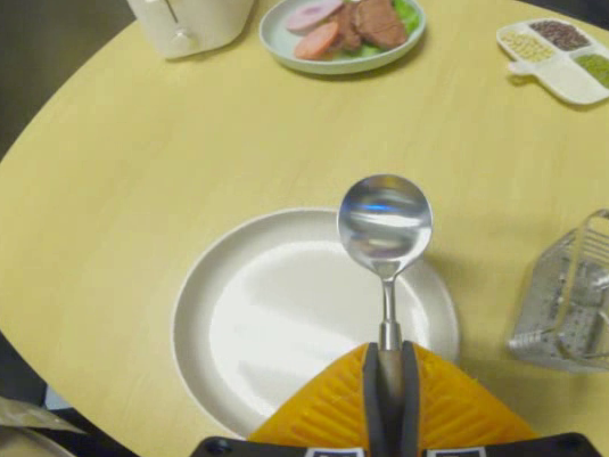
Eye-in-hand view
**How far back from the lens is the white plate at (262, 312)? Answer in cm.**
29.9 cm

**How far back from the lens is the round yellow table at (137, 164)? Answer in cm.**
41.5 cm

**How far back from the lens is the spot at (320, 133)? Answer in cm.**
37.4 cm

**How far back from the lens is the spot at (224, 369)? Answer in cm.**
28.6 cm

**How far back from the lens is the spot at (296, 8)? Answer in cm.**
46.0 cm

